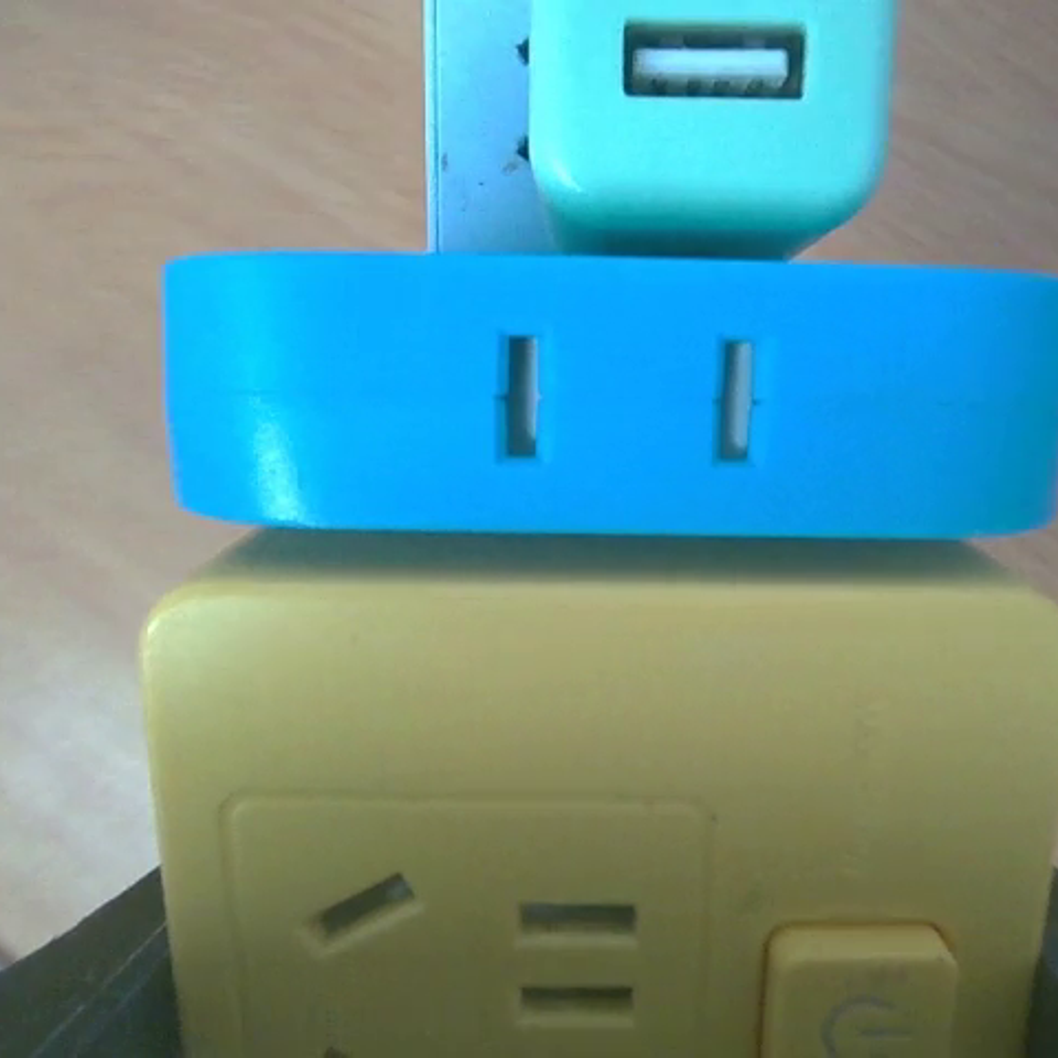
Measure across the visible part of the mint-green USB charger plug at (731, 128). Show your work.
Real size ≈ 2.5 cm
Edge pixels: (530, 128), (884, 128)
Apparent size = 884 - 530 = 354 px
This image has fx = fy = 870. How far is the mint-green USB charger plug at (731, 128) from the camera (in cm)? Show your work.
Distance from the camera = focal length * real size / apparent size = 870 * 2.5 / 354 = 6.1 cm
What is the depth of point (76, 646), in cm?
26.7
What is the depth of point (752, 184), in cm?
6.0
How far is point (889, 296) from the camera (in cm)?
5.0
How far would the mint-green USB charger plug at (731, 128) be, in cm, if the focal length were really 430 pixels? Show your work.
Distance from the camera = focal length * real size / apparent size = 430 * 2.5 / 354 = 3.0 cm
